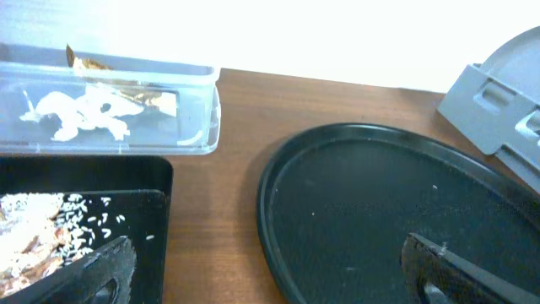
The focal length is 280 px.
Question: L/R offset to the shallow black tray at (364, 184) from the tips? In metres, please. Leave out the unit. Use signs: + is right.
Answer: +0.121

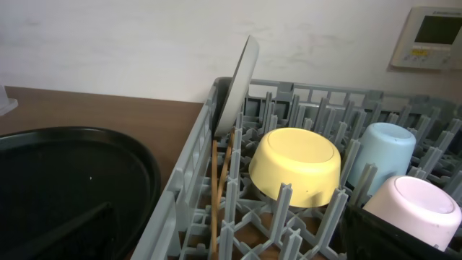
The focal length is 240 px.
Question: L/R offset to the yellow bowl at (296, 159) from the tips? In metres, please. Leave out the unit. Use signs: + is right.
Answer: +0.075

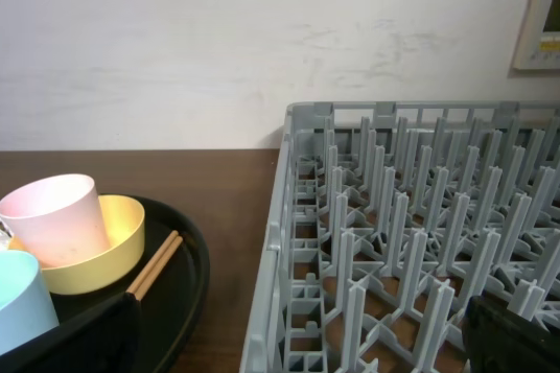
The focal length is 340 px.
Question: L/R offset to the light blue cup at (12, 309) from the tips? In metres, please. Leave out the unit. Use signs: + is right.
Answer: -0.178

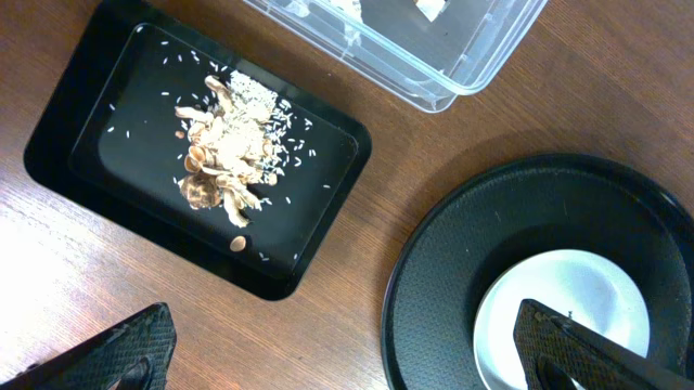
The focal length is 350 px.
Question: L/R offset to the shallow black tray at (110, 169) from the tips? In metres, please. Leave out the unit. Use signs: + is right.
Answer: -0.242

